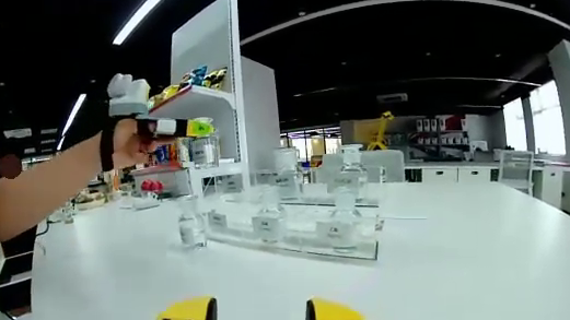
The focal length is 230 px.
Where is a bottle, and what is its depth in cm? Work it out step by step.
Position in the image: (192, 222)
Edge pixels: (190, 195), (193, 248)
Size in pixels = √((193 - 190)² + (248 - 195)²) = 53 px
Actual size ≈ 9.0 cm
Depth = focal length · actual size / size in pixels = 230 · 9.0 / 53 = 39.1 cm
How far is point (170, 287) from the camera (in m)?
0.25
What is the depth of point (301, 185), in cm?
38.5
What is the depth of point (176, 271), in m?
0.29
